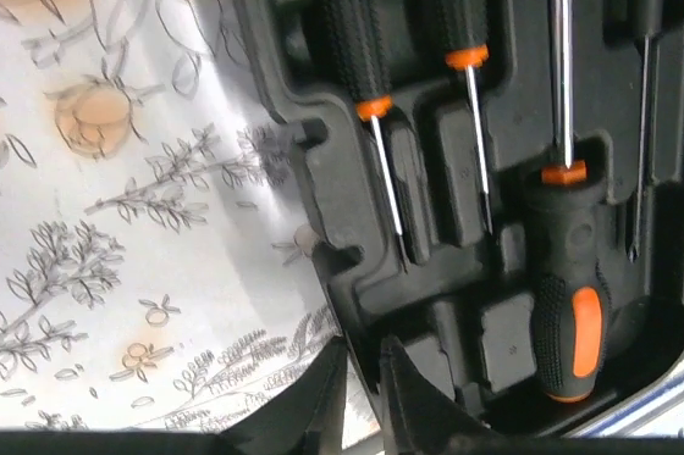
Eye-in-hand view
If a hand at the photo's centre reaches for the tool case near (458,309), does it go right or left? right
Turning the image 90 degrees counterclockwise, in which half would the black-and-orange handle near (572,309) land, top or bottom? top
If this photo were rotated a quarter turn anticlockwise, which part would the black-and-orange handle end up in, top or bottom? top
